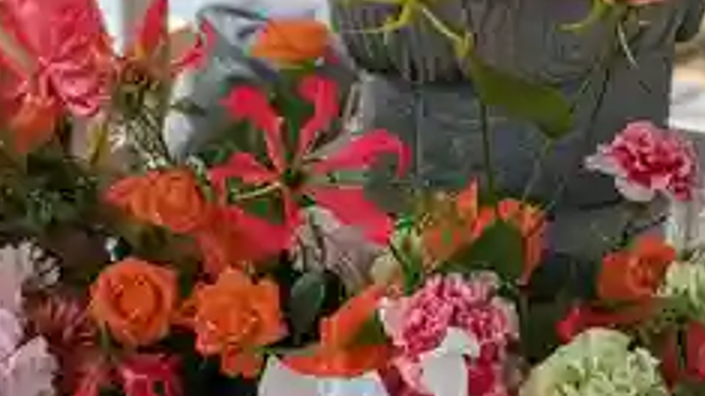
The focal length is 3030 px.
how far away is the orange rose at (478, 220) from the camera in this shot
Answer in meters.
Approx. 1.298 m
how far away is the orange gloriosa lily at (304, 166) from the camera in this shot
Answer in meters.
Approx. 1.354 m
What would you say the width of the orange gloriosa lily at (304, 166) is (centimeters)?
Approx. 8.9 cm
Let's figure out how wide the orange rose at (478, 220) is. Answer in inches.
Approx. 2.0 in
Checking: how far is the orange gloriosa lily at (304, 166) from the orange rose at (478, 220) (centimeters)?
Approx. 9.7 cm
